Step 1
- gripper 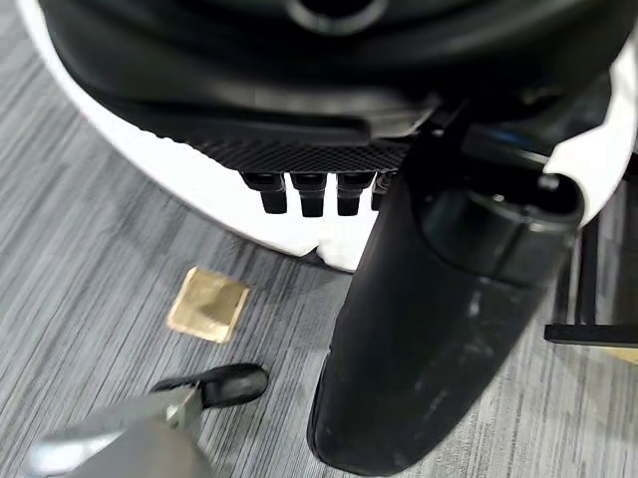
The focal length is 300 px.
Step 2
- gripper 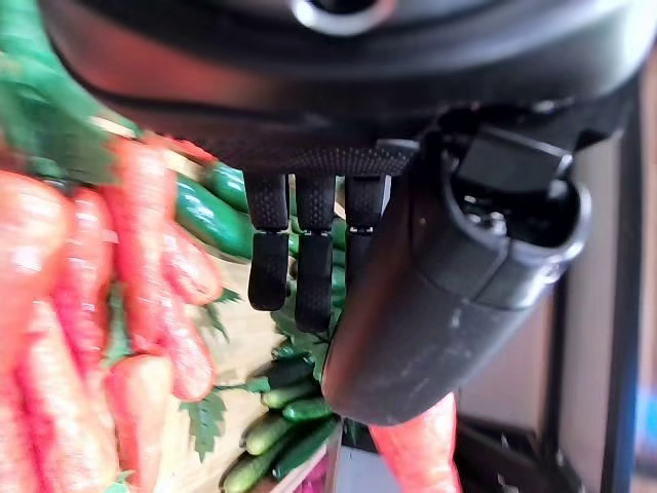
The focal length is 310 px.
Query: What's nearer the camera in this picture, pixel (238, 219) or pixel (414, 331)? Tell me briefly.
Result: Pixel (414, 331), by the look of it.
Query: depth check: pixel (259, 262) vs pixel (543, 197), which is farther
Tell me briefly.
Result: The more distant is pixel (259, 262).
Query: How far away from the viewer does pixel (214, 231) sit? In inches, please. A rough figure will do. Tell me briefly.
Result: Estimated at 11 in.
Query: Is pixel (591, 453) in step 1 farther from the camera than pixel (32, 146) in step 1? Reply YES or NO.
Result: YES
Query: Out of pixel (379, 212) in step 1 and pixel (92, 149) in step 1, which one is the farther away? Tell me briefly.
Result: Probably pixel (92, 149) in step 1.
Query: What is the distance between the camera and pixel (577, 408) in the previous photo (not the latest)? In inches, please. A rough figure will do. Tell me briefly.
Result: 30 in or so.
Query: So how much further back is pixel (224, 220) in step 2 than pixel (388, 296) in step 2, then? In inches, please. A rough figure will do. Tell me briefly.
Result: About 9 in.
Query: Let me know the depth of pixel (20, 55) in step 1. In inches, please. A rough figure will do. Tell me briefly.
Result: Depth: 25 in.
